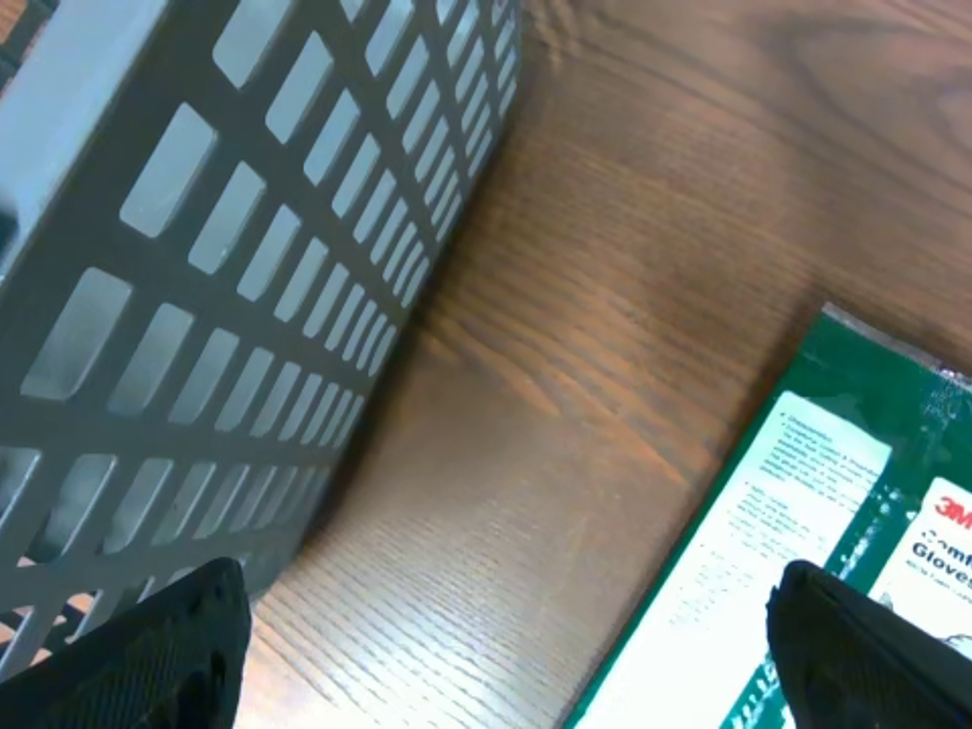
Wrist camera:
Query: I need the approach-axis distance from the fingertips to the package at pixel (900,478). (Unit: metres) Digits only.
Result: 0.159
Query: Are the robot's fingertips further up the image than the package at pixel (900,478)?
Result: no
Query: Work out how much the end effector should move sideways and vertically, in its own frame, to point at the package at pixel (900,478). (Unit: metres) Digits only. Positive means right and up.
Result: (+0.170, -0.094)
